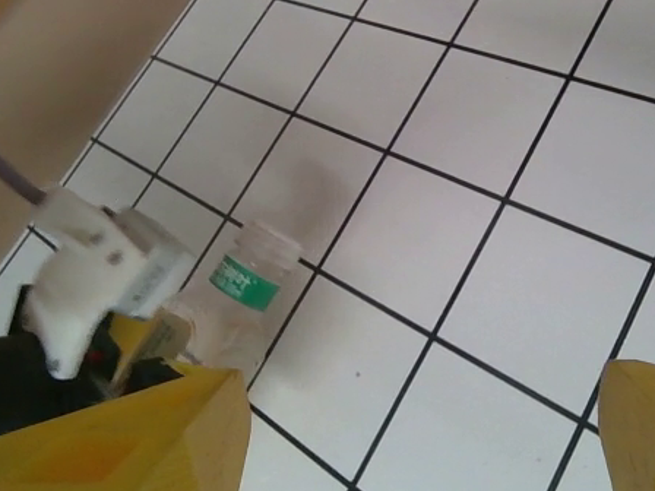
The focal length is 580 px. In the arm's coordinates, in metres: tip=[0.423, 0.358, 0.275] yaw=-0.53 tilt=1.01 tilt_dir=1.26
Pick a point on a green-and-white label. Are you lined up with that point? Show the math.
Green-and-white label: pixel (234, 278)
Spot straight below the gripper: (578, 468)
Offset right in the image ≈ -0.177 m
Offset up in the image ≈ 0.104 m
Image right, in the arm's axes = (cos(yaw), sin(yaw)) = (cos(-0.53), sin(-0.53)) = (0.863, -0.506)
Image up, in the arm's axes = (-sin(yaw), cos(yaw)) = (0.506, 0.863)
Move = offset right × image right + offset up × image up = -0.177 × (0.863, -0.506) + 0.104 × (0.506, 0.863) = (-0.100, 0.179) m
New position = tip + move = (0.423, 0.358) + (-0.100, 0.179) = (0.323, 0.537) m
Length of the move = √((-0.100)² + 0.179²) = 0.205 m
Lined up (within 0.02 m)? 0.205 ≥ 0.02, so no
